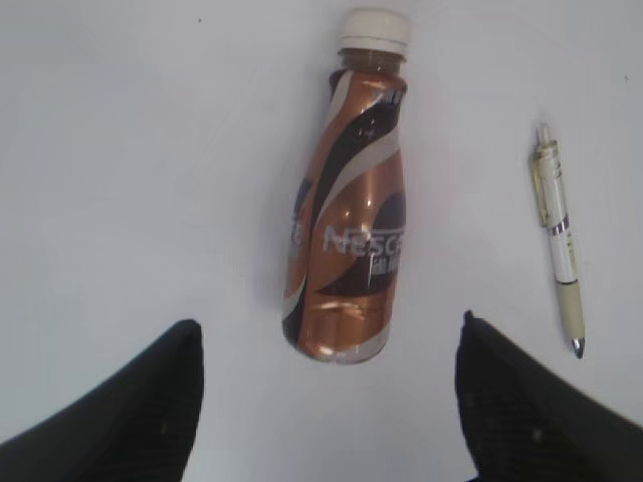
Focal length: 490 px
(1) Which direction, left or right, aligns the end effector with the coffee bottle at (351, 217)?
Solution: Right.
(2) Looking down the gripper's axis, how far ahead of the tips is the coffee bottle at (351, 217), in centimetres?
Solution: Roughly 10.9 centimetres.
